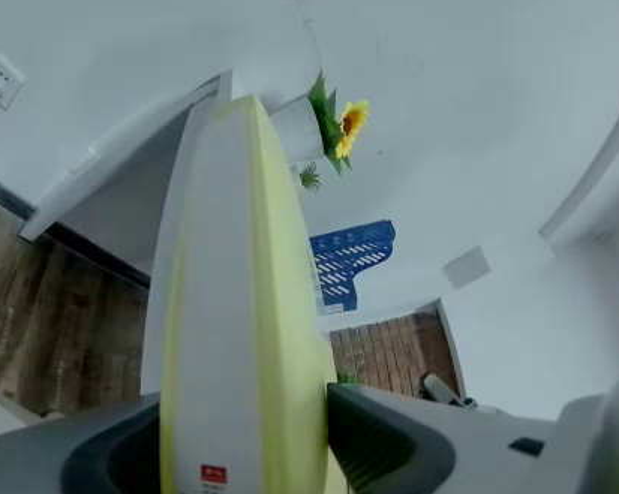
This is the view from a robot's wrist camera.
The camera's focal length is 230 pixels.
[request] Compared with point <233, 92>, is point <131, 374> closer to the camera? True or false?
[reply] False
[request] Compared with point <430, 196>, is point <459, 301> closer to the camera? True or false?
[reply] False
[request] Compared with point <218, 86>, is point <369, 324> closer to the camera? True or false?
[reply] False
